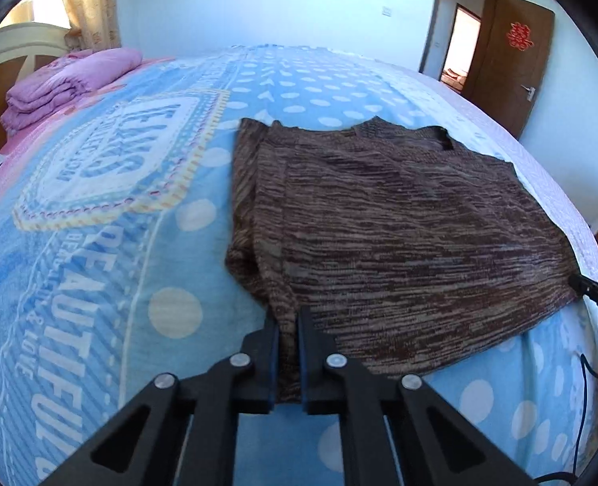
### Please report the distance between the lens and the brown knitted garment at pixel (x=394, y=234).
I'd say 16.1 cm.

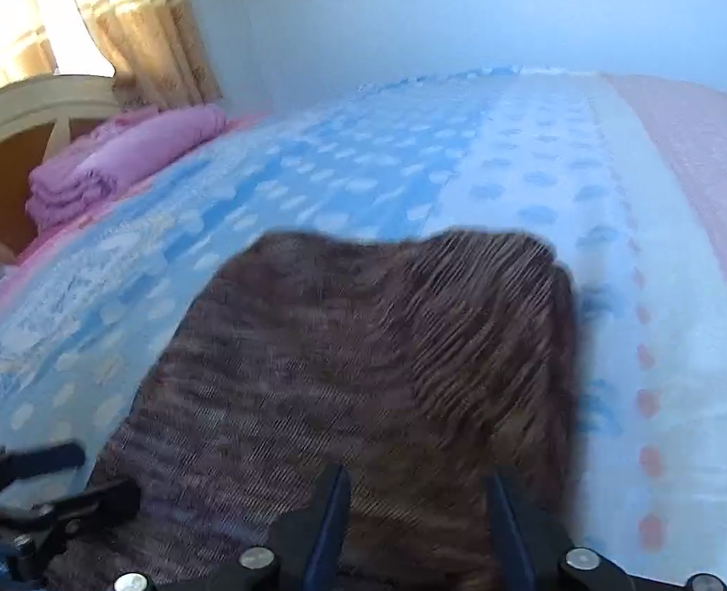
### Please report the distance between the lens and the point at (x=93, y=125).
I'd say 126.6 cm.

